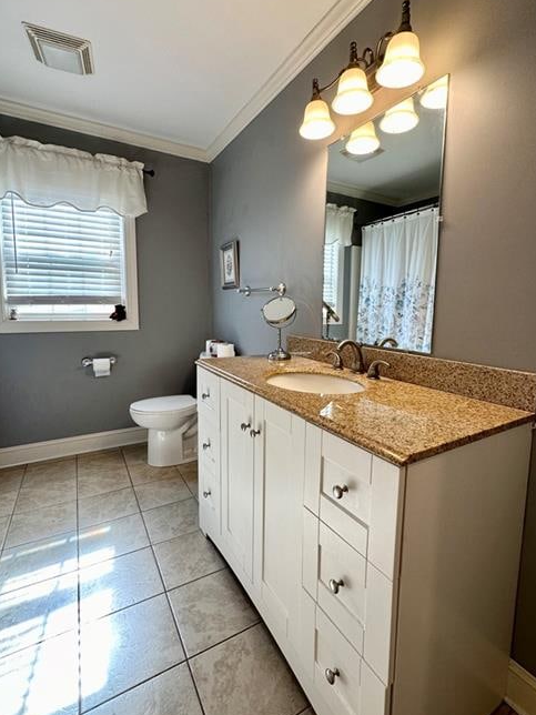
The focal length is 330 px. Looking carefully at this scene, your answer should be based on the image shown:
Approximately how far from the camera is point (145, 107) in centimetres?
206

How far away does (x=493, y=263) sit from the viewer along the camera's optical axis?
37.0 inches

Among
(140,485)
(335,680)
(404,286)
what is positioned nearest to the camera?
(335,680)

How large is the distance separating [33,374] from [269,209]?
1.99 meters

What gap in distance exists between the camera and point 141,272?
2614mm

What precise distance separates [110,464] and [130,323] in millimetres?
1048

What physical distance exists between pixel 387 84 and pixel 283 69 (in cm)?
96

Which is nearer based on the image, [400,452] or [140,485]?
[400,452]

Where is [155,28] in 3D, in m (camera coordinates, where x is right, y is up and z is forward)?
(-0.51, 1.49, 1.45)

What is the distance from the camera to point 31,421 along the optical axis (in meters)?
2.45

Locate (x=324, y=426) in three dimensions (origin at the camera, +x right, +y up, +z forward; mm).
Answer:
(135, -162, 799)

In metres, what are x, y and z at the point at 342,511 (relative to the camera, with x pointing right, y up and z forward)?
(0.17, -0.35, 0.78)

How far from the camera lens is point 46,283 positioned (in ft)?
7.74

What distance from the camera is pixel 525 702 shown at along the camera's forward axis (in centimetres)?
99

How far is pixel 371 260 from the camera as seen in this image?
1366mm

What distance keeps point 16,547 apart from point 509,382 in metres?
2.17

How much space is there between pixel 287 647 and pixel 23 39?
273 centimetres

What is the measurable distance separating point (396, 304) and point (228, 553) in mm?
1232

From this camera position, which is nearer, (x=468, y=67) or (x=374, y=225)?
(x=468, y=67)

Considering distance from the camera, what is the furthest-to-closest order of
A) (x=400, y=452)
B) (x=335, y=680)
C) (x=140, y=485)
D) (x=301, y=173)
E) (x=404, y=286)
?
(x=140, y=485) > (x=301, y=173) > (x=404, y=286) > (x=335, y=680) > (x=400, y=452)

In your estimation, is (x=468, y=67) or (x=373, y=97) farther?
(x=373, y=97)

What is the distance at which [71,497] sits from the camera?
6.83ft

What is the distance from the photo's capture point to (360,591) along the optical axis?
74 cm
